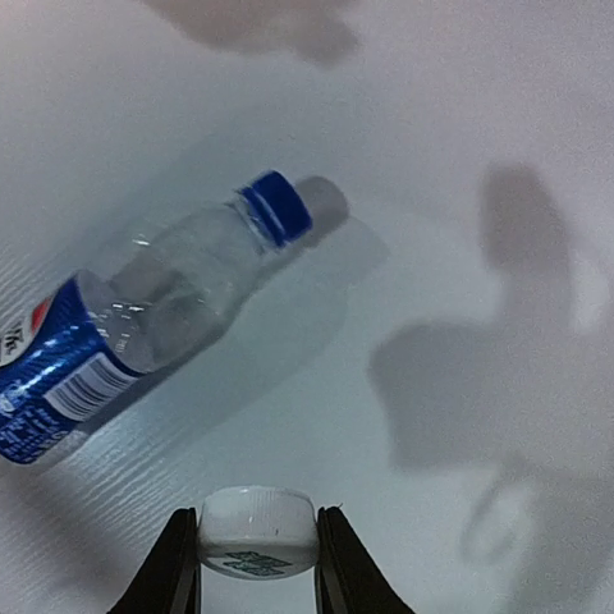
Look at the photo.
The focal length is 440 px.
A vertical partition drawn in the image halfway between the wider bottle at x=102, y=333 and the white cap at x=256, y=530 splits the picture in two. Which part holds the wider bottle at x=102, y=333: left or right? Return JSON.
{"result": "left"}
If you edit the photo so the wider bottle at x=102, y=333 and the white cap at x=256, y=530 trade places, would the wider bottle at x=102, y=333 then be on the right or left of the white cap at x=256, y=530? Return JSON.
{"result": "right"}
